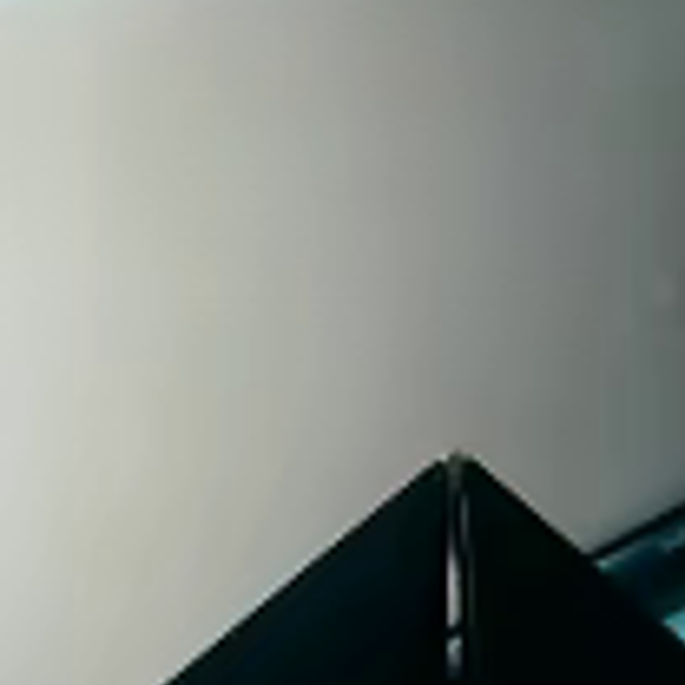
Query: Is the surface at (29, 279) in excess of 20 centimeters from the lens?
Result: yep
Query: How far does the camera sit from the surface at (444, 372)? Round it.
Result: 52 centimeters
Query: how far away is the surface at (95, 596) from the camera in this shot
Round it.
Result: 47 centimeters
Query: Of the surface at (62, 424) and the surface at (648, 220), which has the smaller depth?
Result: the surface at (62, 424)
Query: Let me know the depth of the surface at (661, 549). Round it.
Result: 57 centimeters
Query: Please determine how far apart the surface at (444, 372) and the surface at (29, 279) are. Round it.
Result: 14 centimeters
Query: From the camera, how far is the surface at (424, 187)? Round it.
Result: 51 centimeters
